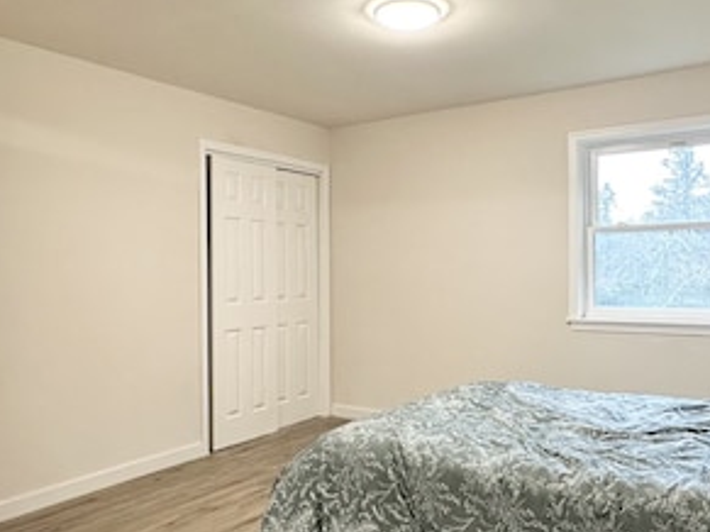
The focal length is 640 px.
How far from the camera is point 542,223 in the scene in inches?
163

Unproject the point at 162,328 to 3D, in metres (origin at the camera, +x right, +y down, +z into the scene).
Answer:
(-1.17, 0.39, 4.08)

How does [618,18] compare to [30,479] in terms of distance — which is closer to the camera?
[618,18]

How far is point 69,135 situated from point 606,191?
3.17 metres

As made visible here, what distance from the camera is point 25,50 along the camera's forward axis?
11.3ft

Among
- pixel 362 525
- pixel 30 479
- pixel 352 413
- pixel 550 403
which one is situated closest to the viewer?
pixel 362 525

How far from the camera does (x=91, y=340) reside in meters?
3.71

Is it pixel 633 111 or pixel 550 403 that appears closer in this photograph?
pixel 550 403

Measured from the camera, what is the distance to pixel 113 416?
3804 mm

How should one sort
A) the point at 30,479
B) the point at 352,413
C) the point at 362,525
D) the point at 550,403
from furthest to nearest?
the point at 352,413 → the point at 30,479 → the point at 550,403 → the point at 362,525

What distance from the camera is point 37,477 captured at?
3.44 m

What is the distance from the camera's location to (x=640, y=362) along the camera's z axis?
3727 millimetres

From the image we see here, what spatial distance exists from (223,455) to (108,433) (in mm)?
819

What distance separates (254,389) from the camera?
4696 millimetres

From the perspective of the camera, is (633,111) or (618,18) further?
(633,111)

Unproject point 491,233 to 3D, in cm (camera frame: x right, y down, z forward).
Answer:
(97, -23, 437)

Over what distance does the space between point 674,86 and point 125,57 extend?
312 cm

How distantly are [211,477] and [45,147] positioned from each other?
6.72 feet

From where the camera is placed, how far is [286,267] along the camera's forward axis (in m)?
4.97

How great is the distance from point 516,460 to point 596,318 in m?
2.21

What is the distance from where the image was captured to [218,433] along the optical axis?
4.40 m

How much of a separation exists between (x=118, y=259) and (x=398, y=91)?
2017 mm

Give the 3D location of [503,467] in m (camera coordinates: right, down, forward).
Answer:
(0.47, 0.62, 1.94)
